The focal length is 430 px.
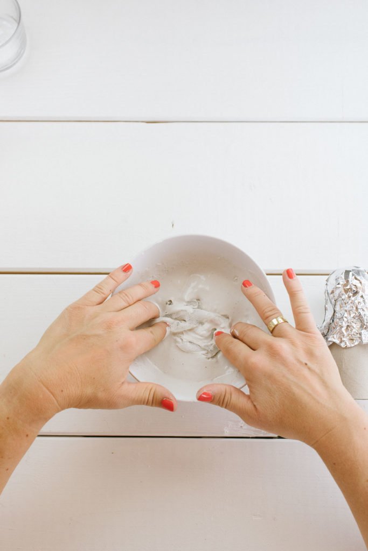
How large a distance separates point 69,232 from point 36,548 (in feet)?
1.52

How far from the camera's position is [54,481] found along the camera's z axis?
2.05ft

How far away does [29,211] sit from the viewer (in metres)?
0.71

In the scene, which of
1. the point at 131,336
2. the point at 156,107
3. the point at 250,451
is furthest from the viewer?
the point at 156,107

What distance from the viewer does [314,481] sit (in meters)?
0.62

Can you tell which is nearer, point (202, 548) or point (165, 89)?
point (202, 548)

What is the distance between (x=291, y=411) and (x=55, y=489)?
37 centimetres

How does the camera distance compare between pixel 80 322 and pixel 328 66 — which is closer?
pixel 80 322

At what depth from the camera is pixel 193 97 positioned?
29.2 inches

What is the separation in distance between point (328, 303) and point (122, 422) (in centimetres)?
35

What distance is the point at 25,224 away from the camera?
2.33 feet

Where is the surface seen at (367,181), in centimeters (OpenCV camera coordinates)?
(31, -16, 72)

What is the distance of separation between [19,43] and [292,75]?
1.55ft

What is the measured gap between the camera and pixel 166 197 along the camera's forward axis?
27.8 inches

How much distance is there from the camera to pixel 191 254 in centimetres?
60

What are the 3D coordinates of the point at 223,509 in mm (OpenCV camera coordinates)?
(56, 331, 609)

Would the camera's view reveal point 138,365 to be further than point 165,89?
No

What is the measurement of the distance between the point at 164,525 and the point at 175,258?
0.38 m

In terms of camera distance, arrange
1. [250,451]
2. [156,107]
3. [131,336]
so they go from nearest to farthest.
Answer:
[131,336] → [250,451] → [156,107]

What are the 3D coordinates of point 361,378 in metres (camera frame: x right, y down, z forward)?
(0.25, 0.15, 0.62)

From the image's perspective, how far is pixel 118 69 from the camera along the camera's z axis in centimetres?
75

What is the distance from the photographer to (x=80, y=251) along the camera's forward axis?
70cm

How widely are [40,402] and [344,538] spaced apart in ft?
1.49
